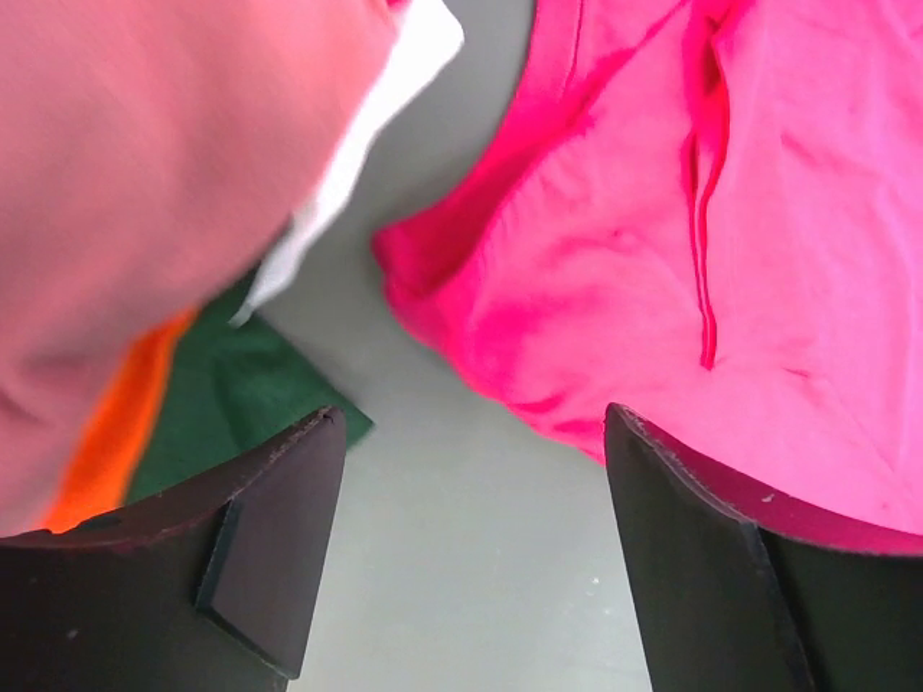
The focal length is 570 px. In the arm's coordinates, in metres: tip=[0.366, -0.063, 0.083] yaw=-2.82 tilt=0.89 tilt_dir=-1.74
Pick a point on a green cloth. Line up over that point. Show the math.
Green cloth: at (241, 382)
Where the gripper would land: (384, 382)
Gap right in the picture ~ -0.050 m
Gap up in the picture ~ 0.005 m
Picture right, in the arm's axes = (cos(yaw), sin(yaw)) = (cos(-2.82), sin(-2.82)) = (-0.949, -0.316)
Picture up, in the arm's axes = (-sin(yaw), cos(yaw)) = (0.316, -0.949)
Move = gap right * picture right + gap up * picture up = -0.050 * (-0.949, -0.316) + 0.005 * (0.316, -0.949) = (0.049, 0.011) m
New position = tip + move = (0.366, -0.063) + (0.049, 0.011) = (0.415, -0.052) m
Length of the move = sqrt(0.049**2 + 0.011**2) = 0.050 m
Lined up already (within 0.02 m)? 0.050 >= 0.02, so no
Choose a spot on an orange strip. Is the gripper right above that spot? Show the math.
Orange strip: at (117, 436)
Where the gripper would land: (384, 382)
Gap right in the picture ~ -0.082 m
Gap up in the picture ~ 0.002 m
Picture right, in the arm's axes = (cos(yaw), sin(yaw)) = (cos(-2.82), sin(-2.82)) = (-0.949, -0.316)
Picture up, in the arm's axes = (-sin(yaw), cos(yaw)) = (0.316, -0.949)
Move = gap right * picture right + gap up * picture up = -0.082 * (-0.949, -0.316) + 0.002 * (0.316, -0.949) = (0.078, 0.024) m
New position = tip + move = (0.366, -0.063) + (0.078, 0.024) = (0.444, -0.039) m
Length of the move = sqrt(0.078**2 + 0.024**2) = 0.082 m
Lined up (within 0.02 m)? 0.082 >= 0.02, so no
